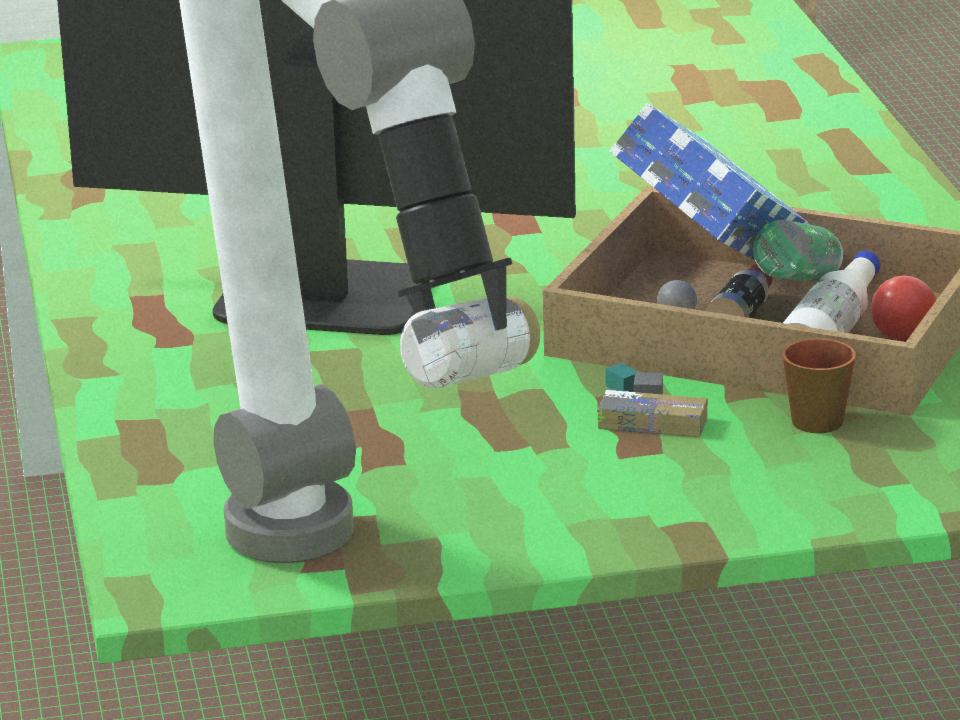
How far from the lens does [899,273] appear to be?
3.547 metres

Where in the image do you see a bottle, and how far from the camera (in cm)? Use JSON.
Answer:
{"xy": [742, 293], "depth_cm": 345.3}

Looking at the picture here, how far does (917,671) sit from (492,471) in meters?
1.069

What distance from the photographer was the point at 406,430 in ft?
10.767

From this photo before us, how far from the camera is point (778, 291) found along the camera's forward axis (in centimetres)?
355.3

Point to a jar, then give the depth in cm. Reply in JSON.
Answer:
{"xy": [797, 251], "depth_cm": 336.6}

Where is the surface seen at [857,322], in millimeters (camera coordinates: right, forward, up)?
(402, 3476, 40)

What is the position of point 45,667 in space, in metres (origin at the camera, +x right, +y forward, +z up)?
(-0.552, 4.145, -0.390)

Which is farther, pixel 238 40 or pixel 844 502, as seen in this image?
pixel 844 502

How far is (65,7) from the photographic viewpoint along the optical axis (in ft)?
11.454

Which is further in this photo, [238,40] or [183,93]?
[183,93]

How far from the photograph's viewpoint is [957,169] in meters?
5.549

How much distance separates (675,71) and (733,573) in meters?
1.280

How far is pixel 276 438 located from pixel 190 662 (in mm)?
1202

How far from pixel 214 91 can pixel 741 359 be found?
0.698m

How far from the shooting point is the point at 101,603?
2.983m

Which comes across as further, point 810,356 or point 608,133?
point 608,133

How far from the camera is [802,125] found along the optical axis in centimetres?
399.9

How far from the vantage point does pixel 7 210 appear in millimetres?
4445
